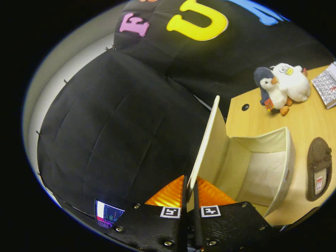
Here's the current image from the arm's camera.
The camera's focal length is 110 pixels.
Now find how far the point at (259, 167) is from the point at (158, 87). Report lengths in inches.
About 35.7 inches apart.

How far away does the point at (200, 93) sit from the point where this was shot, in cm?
Roughly 93.9 centimetres.

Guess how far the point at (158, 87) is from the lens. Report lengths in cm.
90.0 centimetres, roughly.

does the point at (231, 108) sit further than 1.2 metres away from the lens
Nope

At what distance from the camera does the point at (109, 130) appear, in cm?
Depth: 73.0 centimetres.

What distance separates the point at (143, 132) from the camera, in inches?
Looks like 32.1 inches.

